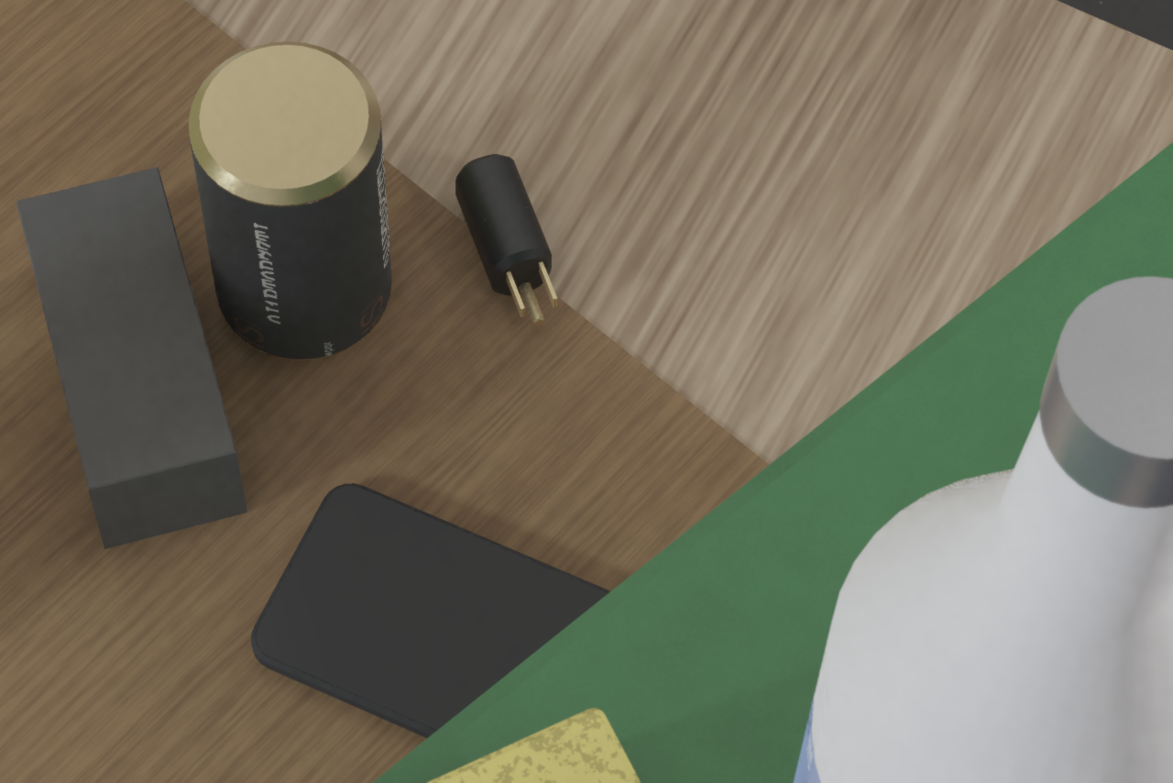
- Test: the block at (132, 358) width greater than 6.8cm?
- no
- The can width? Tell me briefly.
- Maybe 6cm.
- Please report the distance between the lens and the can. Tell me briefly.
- Depth: 107cm.
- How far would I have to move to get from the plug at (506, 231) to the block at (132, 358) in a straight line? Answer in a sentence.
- It's about 15cm.
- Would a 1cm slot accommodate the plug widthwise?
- no
